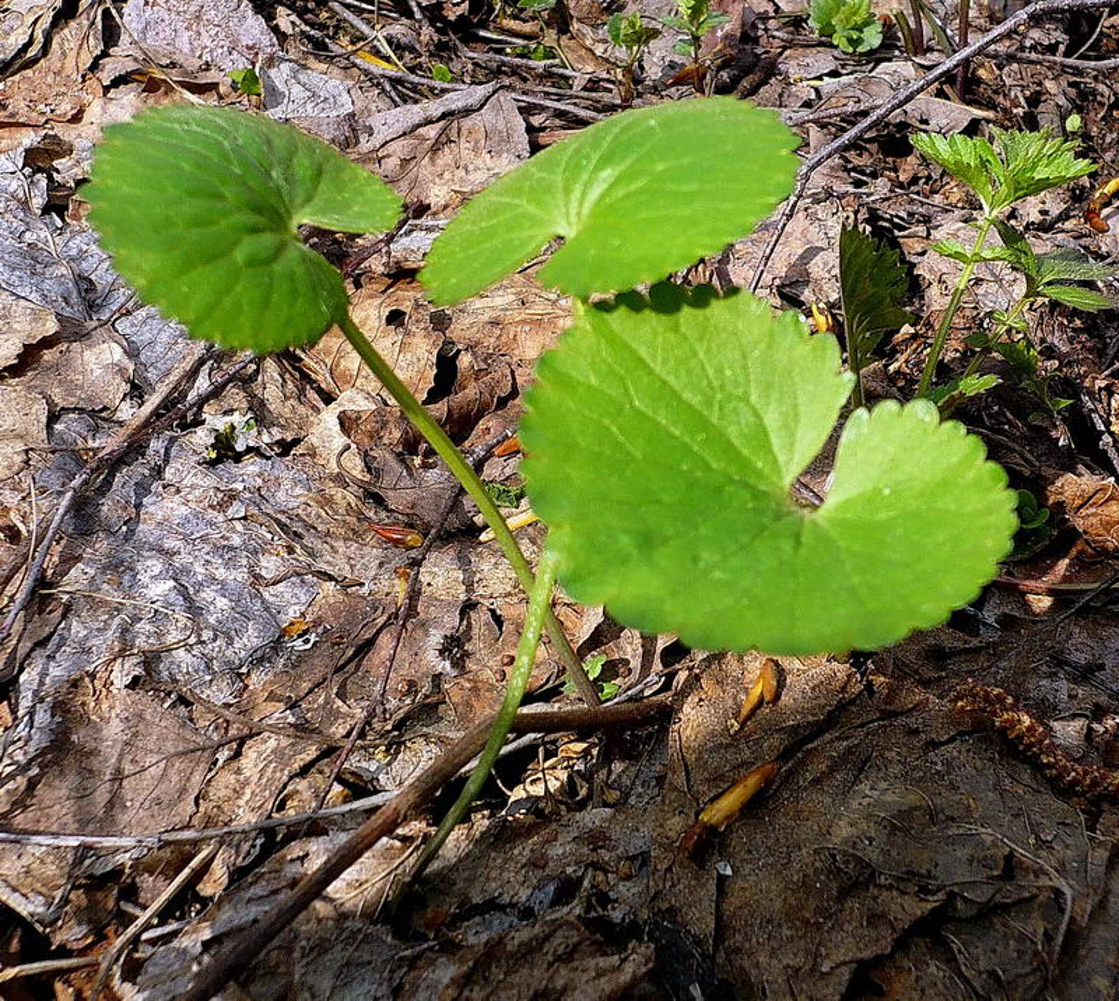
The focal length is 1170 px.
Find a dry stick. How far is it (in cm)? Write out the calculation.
Location: (403, 615)
Endpoints: (319, 808), (504, 431)
Apparent size = sqrt((504 - 319)^2 + (808 - 431)^2) = 420 px
Actual size: about 5.6 cm
Distance = focal length * actual size / apparent size = 1170 * 5.6 / 420 = 15.6 cm
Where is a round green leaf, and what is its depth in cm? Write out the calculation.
Location: (726, 467)
Endpoints: (529, 400), (991, 572)
Apparent size = sqrt((991 - 529)^2 + (572 - 400)^2) = 493 px
Actual size: about 4.3 cm
Distance = focal length * actual size / apparent size = 1170 * 4.3 / 493 = 10.2 cm
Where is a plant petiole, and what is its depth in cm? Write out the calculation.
Location: (473, 491)
Endpoints: (347, 315), (599, 701)
Apparent size = sqrt((599 - 347)^2 + (701 - 315)^2) = 461 px
Actual size: about 4.8 cm
Distance = focal length * actual size / apparent size = 1170 * 4.8 / 461 = 12.2 cm
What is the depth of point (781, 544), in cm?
9.8
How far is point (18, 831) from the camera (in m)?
0.124
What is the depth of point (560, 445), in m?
0.102
